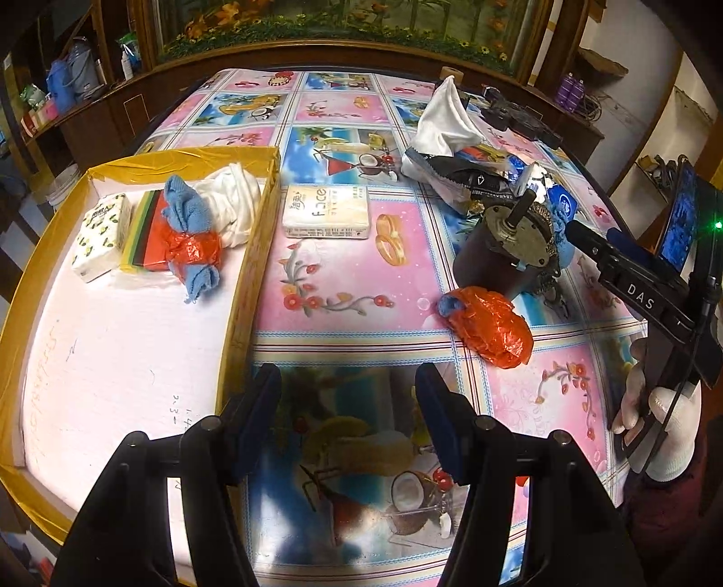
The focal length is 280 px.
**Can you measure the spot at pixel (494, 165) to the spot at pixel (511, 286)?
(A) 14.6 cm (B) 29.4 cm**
(A) 14.6 cm

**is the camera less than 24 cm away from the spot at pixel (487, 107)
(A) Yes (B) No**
(B) No

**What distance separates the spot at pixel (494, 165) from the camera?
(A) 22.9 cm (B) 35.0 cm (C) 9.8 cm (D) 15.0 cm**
(A) 22.9 cm

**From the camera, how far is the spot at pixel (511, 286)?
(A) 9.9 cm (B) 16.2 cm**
(B) 16.2 cm

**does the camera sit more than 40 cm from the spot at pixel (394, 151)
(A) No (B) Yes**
(A) No

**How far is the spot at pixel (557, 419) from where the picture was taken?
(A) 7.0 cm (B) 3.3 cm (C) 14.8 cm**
(C) 14.8 cm

